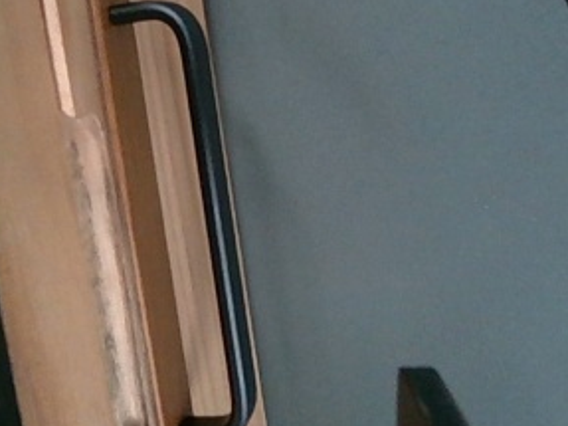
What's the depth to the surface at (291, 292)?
425 mm.
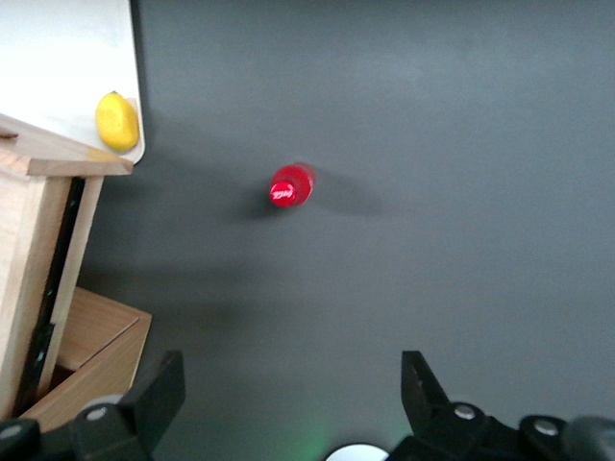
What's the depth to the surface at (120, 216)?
603 mm.
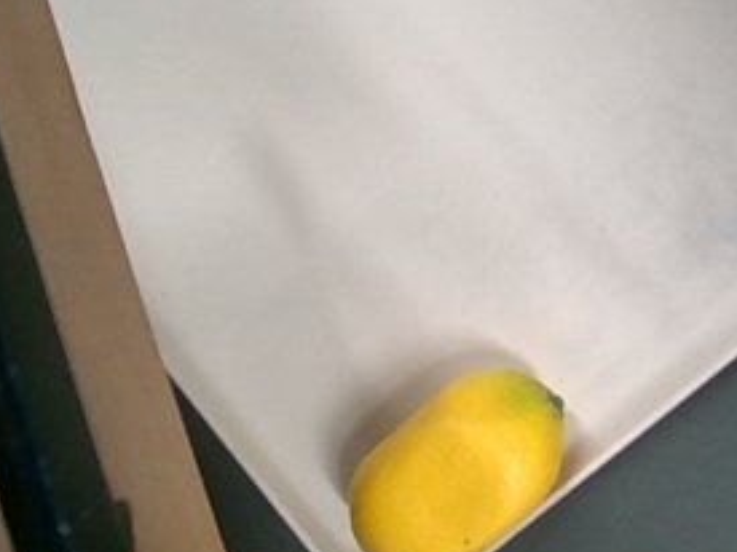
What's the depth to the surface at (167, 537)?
210 mm.
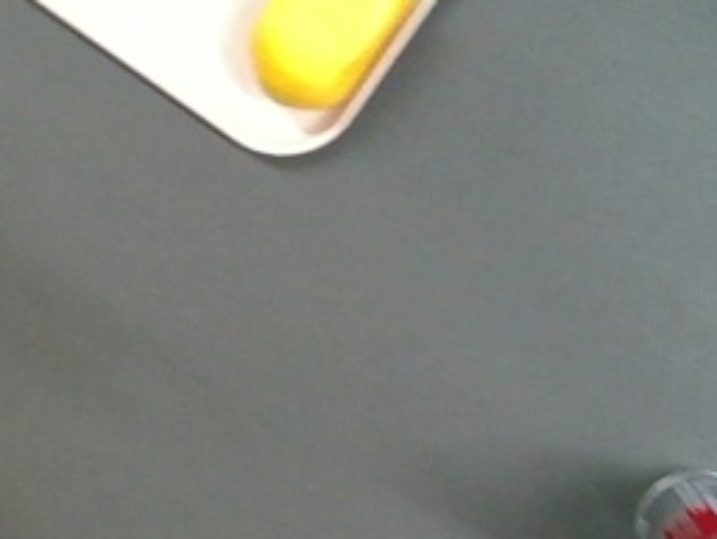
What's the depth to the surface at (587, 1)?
482 mm.
